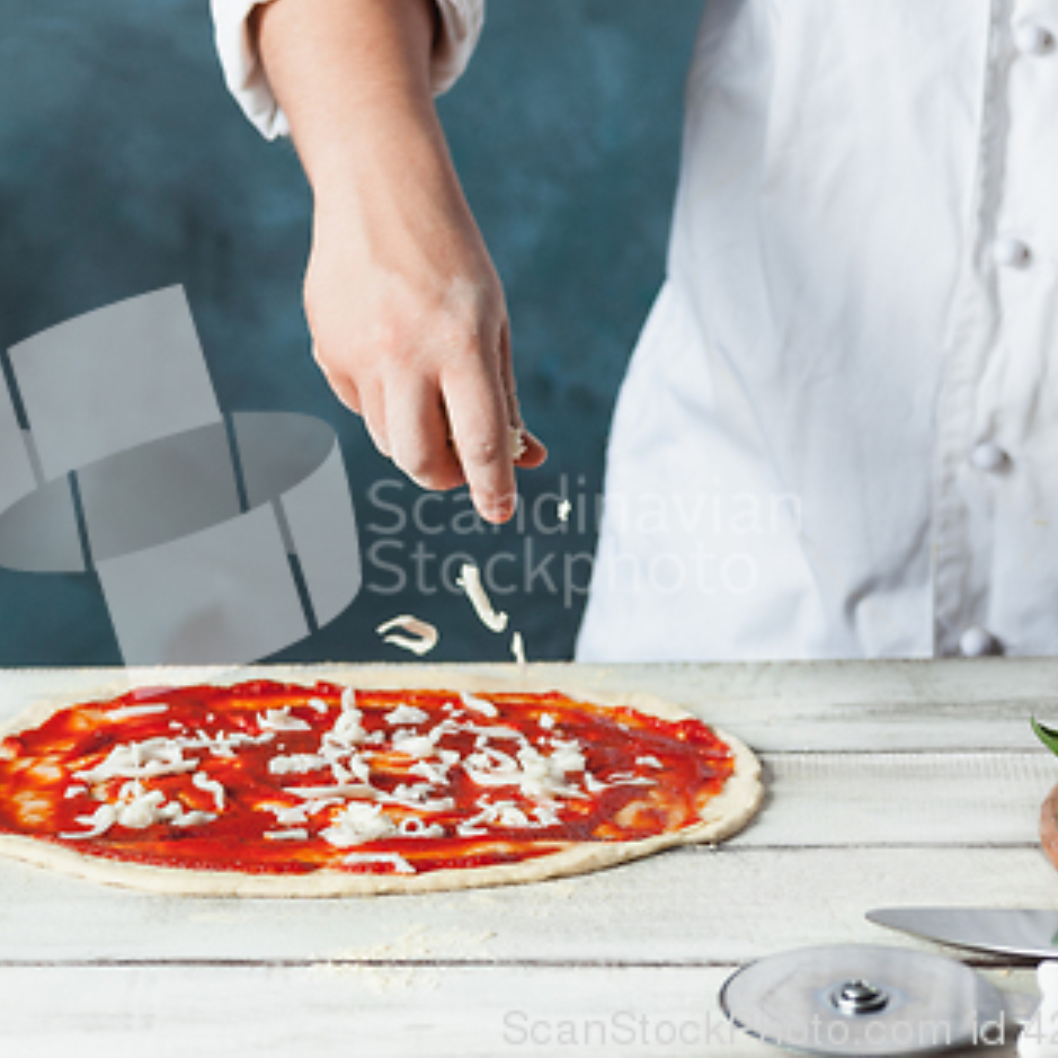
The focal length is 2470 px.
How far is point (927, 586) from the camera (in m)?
1.262
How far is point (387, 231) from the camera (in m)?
0.957
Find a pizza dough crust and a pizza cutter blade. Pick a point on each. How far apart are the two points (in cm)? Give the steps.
Pizza dough crust: pixel (329, 880), depth ≈ 92.2 cm
Pizza cutter blade: pixel (863, 1002), depth ≈ 81.3 cm
Gap in the image plane ≈ 17.9 cm
Depth gap = 92.2 - 81.3 = 10.9 cm
Straight-line distance = √(gap in the image plane² + depth gap²) = √(17.9² + 10.9²) = 21.0 cm
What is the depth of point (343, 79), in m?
1.006
